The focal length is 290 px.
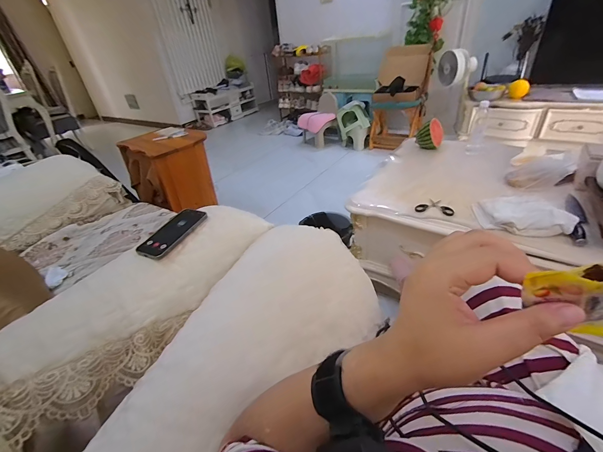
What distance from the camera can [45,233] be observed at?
1102 mm

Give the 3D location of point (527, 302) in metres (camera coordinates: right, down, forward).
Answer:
(0.143, 0.049, 0.182)

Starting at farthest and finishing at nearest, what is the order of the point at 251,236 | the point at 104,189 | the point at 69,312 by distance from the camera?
1. the point at 104,189
2. the point at 251,236
3. the point at 69,312

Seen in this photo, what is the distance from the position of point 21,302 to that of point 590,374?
1.128 m

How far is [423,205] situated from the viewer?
0.981 metres

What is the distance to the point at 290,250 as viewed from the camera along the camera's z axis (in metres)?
0.589

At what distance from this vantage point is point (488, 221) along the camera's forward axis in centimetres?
85.6

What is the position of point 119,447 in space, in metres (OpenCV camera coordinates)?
(-0.207, 0.253, 0.327)

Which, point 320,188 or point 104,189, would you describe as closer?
point 104,189

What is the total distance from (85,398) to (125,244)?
677 millimetres

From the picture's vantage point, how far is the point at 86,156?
181.2 centimetres

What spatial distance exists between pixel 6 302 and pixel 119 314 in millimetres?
394

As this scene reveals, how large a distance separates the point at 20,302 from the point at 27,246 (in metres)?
0.519

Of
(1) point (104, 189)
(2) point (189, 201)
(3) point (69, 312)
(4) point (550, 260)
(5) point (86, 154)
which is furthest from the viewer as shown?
(5) point (86, 154)

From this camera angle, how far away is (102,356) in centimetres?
47.4

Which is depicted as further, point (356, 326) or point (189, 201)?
point (189, 201)

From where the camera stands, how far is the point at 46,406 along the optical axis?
43.3cm

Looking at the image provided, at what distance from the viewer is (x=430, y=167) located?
50.60 inches

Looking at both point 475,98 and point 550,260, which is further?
point 475,98

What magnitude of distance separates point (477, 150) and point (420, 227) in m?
0.652

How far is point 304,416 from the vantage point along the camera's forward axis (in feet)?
0.958

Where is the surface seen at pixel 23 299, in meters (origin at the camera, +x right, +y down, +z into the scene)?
(-0.702, 0.185, 0.724)

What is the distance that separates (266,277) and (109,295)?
282 millimetres
